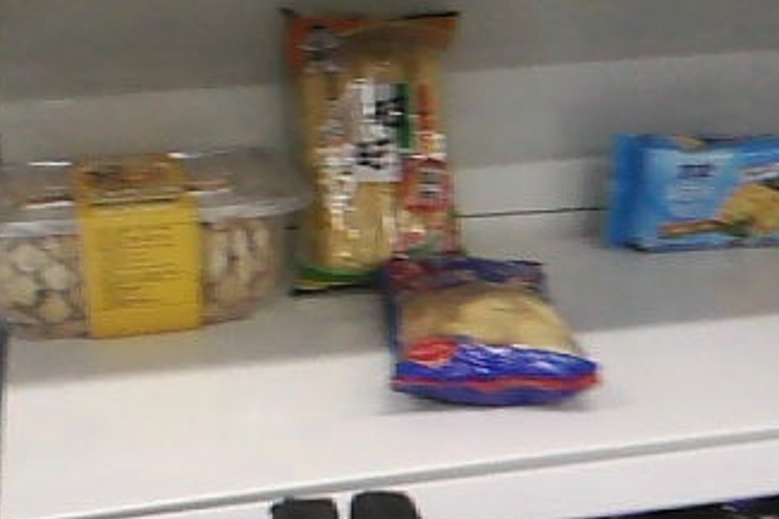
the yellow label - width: 0.070 metres
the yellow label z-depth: 0.717 metres
